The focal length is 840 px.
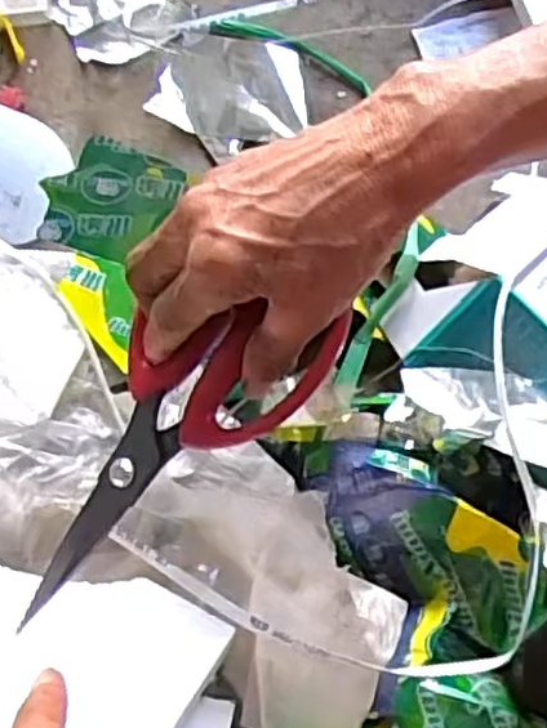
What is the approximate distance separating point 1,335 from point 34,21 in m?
0.250

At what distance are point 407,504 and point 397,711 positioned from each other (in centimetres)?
9.0

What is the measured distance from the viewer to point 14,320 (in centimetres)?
49.6

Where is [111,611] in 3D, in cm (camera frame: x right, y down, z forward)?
(-8.1, 12.4, 43.6)

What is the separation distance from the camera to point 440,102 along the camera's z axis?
11.40 inches

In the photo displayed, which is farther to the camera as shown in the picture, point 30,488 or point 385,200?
point 30,488

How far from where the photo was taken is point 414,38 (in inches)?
23.16

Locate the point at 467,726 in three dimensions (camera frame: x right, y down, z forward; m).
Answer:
(0.084, 0.156, 0.374)

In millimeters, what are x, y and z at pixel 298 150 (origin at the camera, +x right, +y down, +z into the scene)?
(9, -80, 310)

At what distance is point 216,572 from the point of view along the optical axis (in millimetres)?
462

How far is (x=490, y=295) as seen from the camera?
0.449m

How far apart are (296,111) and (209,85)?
61 millimetres

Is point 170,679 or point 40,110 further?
point 40,110

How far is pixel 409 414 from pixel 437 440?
0.083ft

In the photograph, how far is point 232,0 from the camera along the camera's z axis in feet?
1.962

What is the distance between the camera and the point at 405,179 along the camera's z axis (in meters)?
0.295

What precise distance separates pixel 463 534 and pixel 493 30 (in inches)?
14.96

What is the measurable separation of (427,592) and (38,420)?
222 millimetres

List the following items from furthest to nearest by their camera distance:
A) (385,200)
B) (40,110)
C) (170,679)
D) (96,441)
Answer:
1. (40,110)
2. (96,441)
3. (170,679)
4. (385,200)

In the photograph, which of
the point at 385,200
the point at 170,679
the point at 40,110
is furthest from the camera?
the point at 40,110

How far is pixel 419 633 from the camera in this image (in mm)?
394

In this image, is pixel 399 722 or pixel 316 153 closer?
pixel 316 153

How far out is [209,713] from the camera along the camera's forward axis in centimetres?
43.0
